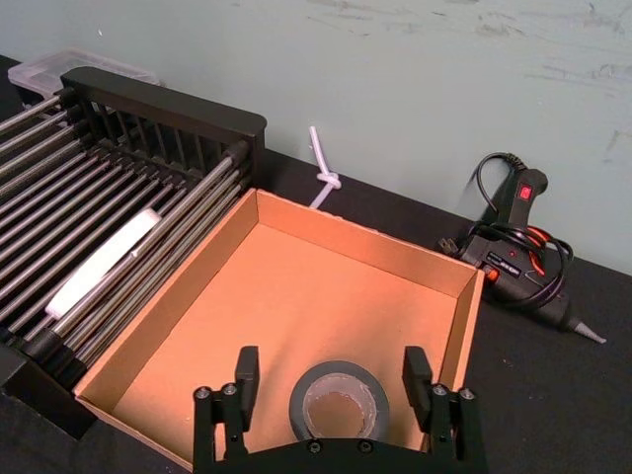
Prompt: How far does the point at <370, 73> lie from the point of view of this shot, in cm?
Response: around 34.0cm

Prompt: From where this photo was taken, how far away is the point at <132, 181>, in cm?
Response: around 38.8cm

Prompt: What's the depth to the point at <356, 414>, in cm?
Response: around 25.1cm

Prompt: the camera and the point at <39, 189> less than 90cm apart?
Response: yes

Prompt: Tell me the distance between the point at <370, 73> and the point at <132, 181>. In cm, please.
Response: around 25.3cm

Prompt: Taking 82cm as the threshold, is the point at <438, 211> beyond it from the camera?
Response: no

